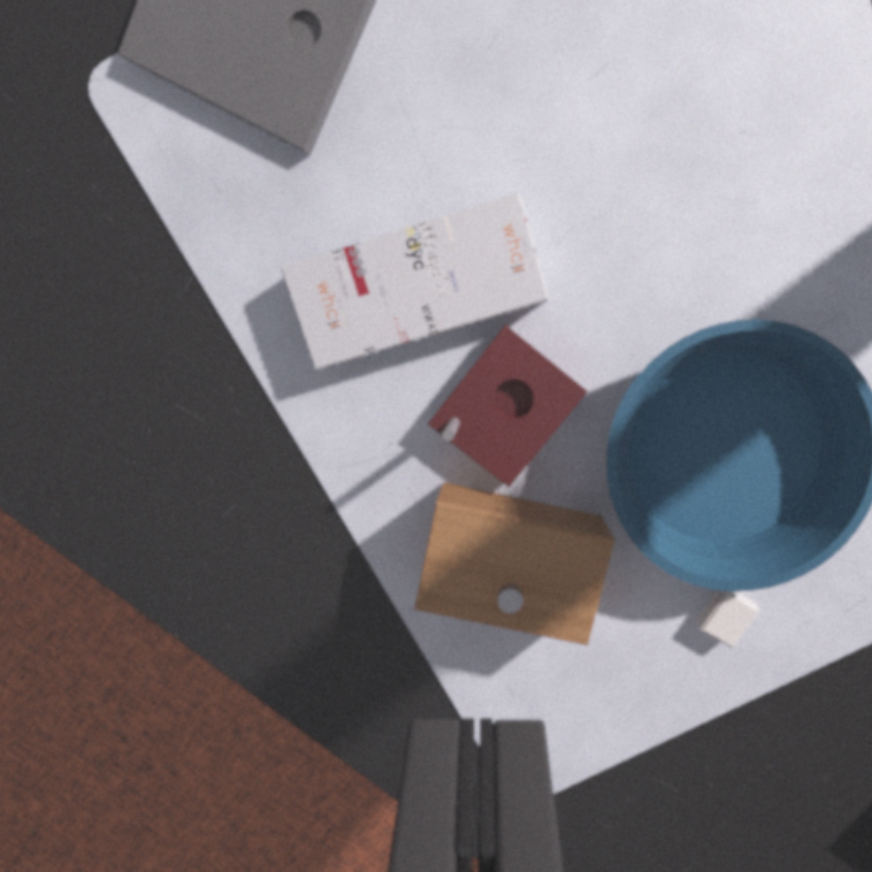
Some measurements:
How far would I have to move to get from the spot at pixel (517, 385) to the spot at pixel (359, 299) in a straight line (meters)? 0.08
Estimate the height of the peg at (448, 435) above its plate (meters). 0.04
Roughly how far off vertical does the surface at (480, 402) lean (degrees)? 90
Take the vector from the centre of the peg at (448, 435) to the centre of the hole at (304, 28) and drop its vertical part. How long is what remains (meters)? 0.19
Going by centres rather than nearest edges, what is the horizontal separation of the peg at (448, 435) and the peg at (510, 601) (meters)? 0.08
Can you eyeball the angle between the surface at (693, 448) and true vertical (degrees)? 90
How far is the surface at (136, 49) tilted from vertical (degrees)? 90
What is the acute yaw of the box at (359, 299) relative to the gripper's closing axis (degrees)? 17
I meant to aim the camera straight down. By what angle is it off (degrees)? 11
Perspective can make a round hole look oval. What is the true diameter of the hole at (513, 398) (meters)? 0.02
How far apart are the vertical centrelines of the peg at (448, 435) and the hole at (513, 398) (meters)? 0.03
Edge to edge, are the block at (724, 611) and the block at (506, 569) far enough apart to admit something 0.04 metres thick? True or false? True
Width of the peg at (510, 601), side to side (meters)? 0.01
